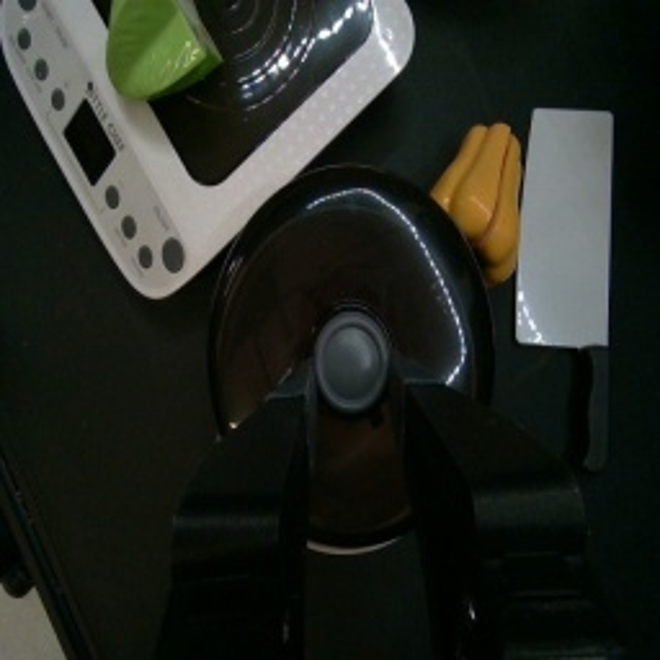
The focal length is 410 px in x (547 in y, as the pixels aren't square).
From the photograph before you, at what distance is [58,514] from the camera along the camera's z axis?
245 mm

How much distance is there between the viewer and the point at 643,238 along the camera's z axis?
237 millimetres

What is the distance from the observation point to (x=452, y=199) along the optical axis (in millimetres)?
198

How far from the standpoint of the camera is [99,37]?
0.717 feet

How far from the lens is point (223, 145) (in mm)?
215

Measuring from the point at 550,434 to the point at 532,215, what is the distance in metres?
0.097

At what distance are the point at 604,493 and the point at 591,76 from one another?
0.186 m

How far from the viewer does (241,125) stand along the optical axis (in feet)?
0.706

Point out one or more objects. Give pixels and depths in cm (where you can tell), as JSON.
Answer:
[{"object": "pot lid", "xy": [349, 323]}, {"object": "green star-shaped fruit", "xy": [155, 45]}, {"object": "white scale", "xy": [207, 117], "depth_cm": 21.6}, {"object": "knife", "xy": [565, 220], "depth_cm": 23.5}]

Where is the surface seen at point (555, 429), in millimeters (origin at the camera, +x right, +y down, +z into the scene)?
(131, 44, 235)

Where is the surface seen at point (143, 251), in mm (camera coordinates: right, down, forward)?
(-103, -31, 220)

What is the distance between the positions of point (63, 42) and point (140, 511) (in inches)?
8.10

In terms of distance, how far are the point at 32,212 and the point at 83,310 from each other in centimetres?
5.8

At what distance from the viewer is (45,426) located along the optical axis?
0.813 ft

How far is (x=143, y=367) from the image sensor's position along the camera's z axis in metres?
0.247
